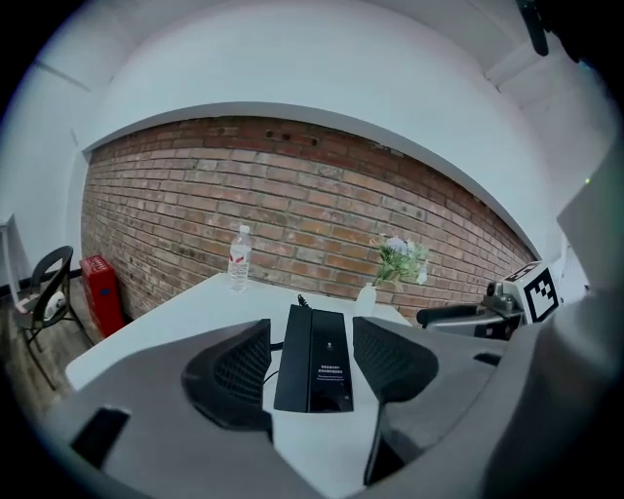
[request] Which is closest to the camera between the point at column 232, row 292 and the point at column 219, row 276?
[reply] the point at column 232, row 292
[request] What is the depth value of the point at column 349, row 198 in centimeters?
[reply] 57.5 cm
[request] Camera-to-point at column 319, row 173 range in centimeters?
[reply] 55.9 cm
[request] Now determine: the point at column 340, row 211 or the point at column 384, row 356, which is farther from the camera?
[reply] the point at column 340, row 211
[request] Can you tell how far the point at column 450, row 252 is from the camera in centimeters?
[reply] 62.2 cm
